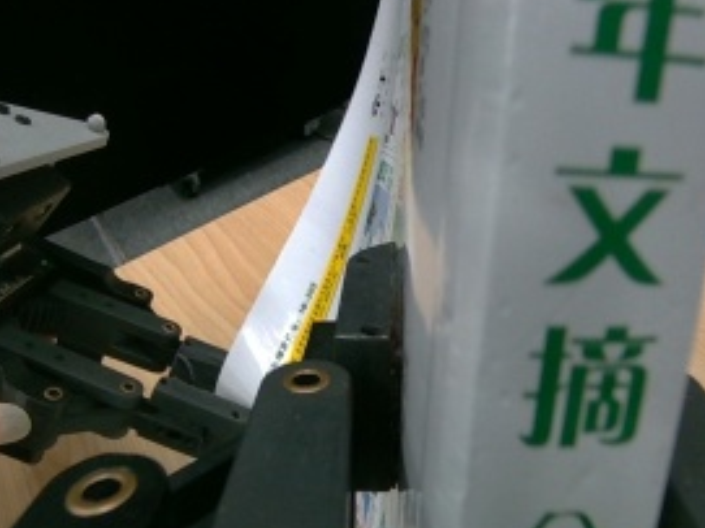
**Question:** Which is closer: pixel (115,58), pixel (42,388)?
A. pixel (42,388) B. pixel (115,58)
**Answer:** A.

**Question:** Give the 3D distance separating pixel (71,256) and pixel (42,388).
A. 6.3 cm B. 10.0 cm C. 2.4 cm D. 3.9 cm
**Answer:** A.

**Question:** Pixel (199,175) is further than pixel (178,331) by how much?
A. 72.1 cm B. 36.6 cm C. 142.1 cm D. 18.6 cm
**Answer:** C.

**Question:** Looking at this photo, what's the depth of pixel (71,256)?
A. 22.9 cm B. 13.2 cm
**Answer:** A.

**Question:** Is the camera more than 300 cm away from pixel (3,79)?
A. Yes B. No
**Answer:** B.

**Question:** Distance of pixel (53,453) from the lens?
A. 64.0 cm B. 29.6 cm
**Answer:** B.

